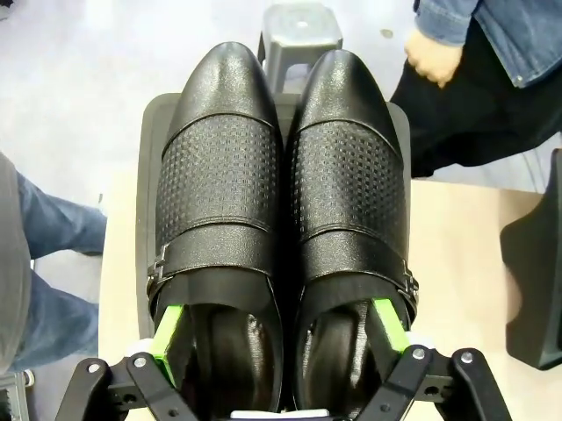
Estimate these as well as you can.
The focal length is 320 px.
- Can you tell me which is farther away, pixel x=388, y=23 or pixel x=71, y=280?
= pixel x=388, y=23
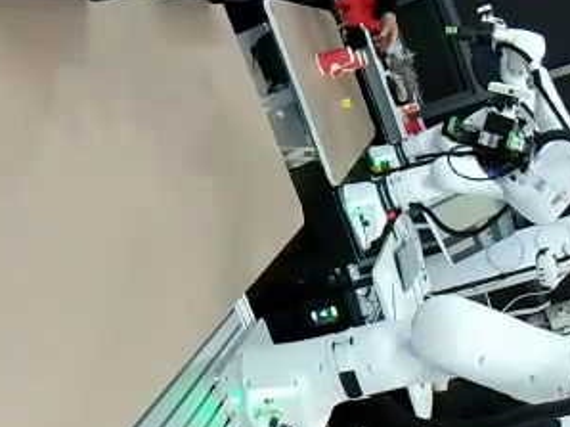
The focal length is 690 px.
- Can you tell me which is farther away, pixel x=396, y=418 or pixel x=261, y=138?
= pixel x=396, y=418
